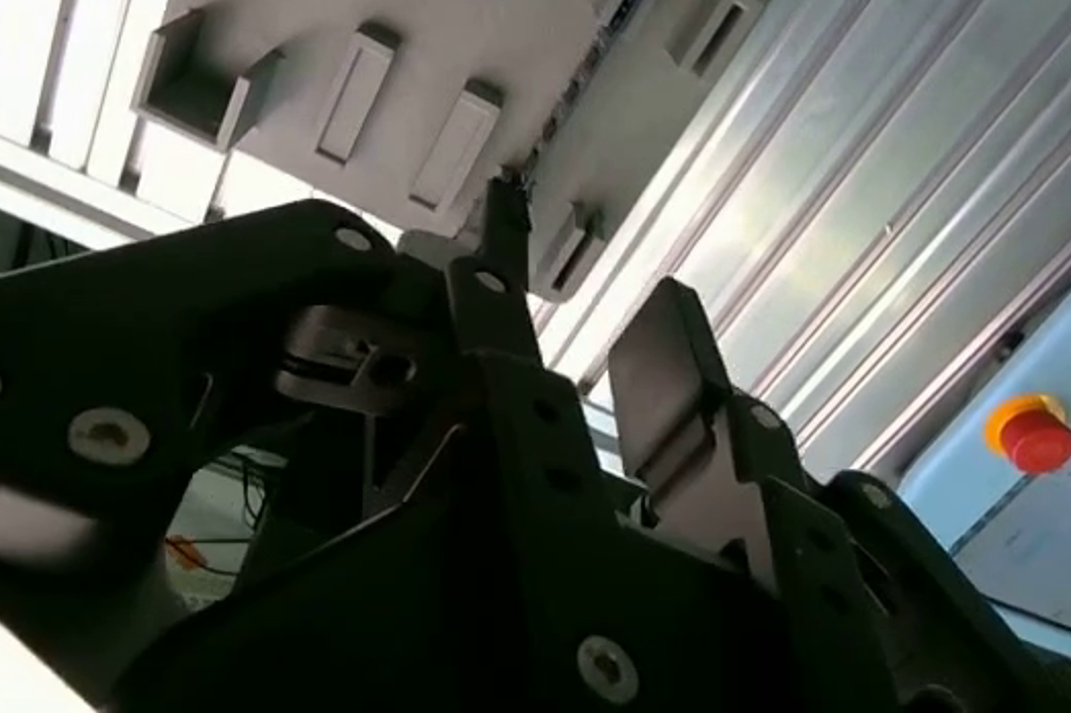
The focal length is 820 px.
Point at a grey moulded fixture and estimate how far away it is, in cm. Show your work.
Position in the image: (213, 107)
Edge pixels: (148, 51), (265, 105)
Size in pixels = sqrt((265 - 148)^2 + (105 - 51)^2) = 129 px
True size: about 4.7 cm
Depth = focal length * true size / size in pixels = 820 * 4.7 / 129 = 29.9 cm
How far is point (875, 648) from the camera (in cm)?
8.3
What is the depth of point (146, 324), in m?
0.081
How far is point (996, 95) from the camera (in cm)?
33.5
